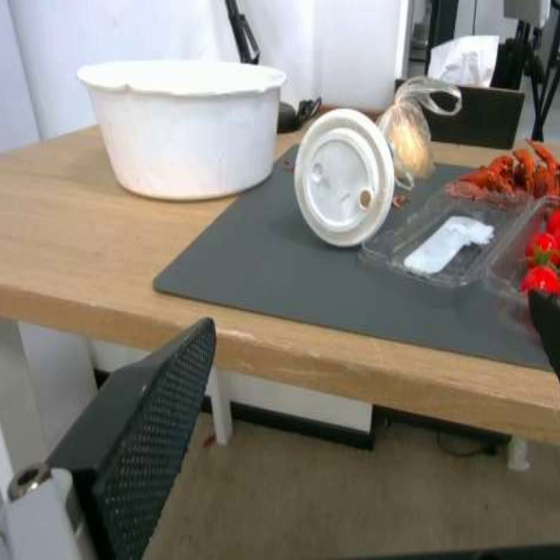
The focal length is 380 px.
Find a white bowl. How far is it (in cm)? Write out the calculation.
Pixel: (187, 125)
Opposite edges: (101, 129), (275, 129)
Span in the image = 275 - 101 = 174 px
Physical span: about 18.5 cm
Distance from the camera = focal length * physical span / span in the image = 380 * 18.5 / 174 = 40.4 cm
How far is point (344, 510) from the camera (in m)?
1.045
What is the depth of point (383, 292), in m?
0.296
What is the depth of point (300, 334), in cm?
25.5
